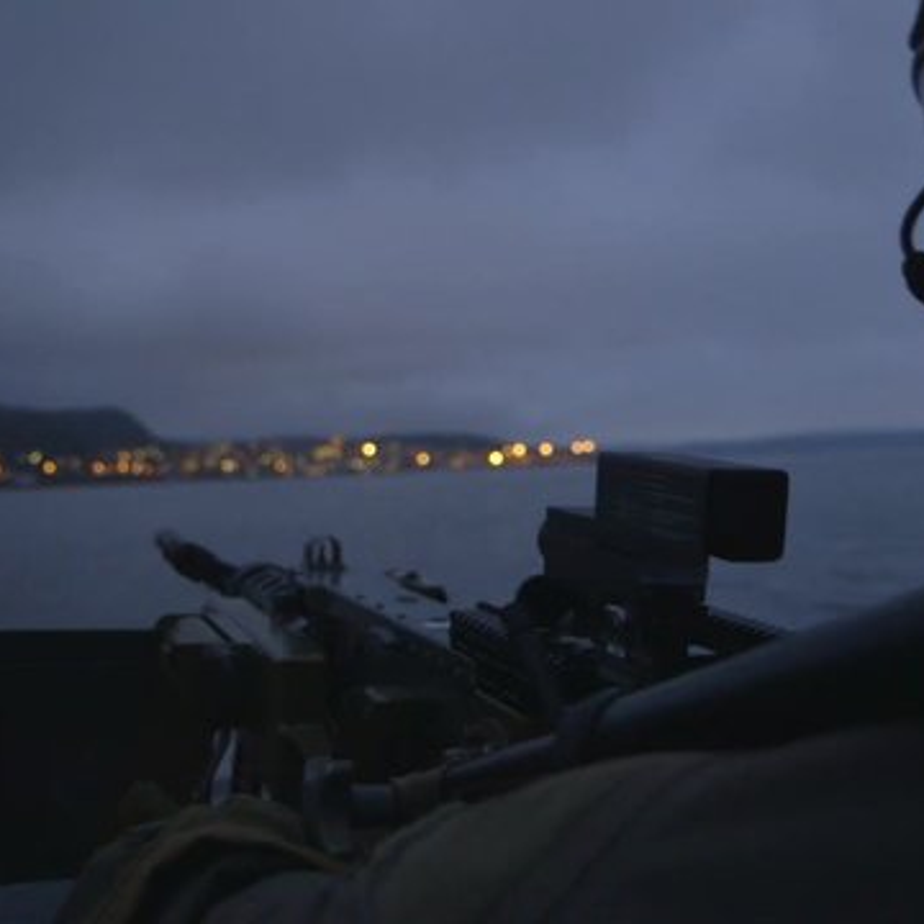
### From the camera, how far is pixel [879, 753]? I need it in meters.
About 0.786 m from the camera.

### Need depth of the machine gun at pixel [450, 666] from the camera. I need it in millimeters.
That's 1567 mm.

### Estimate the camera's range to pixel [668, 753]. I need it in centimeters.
It's about 82.9 cm away.

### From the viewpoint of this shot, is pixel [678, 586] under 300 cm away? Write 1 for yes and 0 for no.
1

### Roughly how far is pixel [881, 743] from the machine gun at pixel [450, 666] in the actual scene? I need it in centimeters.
They're about 81.9 cm apart.

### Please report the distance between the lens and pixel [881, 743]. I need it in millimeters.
788 mm.

